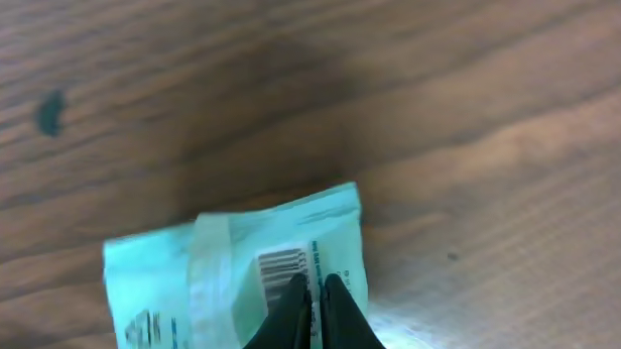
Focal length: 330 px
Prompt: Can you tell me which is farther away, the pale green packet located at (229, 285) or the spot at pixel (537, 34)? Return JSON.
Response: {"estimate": "spot at pixel (537, 34)"}

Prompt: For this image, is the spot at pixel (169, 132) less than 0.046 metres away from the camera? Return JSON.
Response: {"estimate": false}

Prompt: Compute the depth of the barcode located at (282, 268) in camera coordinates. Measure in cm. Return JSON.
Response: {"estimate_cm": 9.7}

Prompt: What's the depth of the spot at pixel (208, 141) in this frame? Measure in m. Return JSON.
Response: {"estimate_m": 0.113}

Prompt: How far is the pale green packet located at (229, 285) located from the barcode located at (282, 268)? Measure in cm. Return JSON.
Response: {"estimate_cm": 1.6}

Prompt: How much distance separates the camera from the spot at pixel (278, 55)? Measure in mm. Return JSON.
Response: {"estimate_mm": 114}

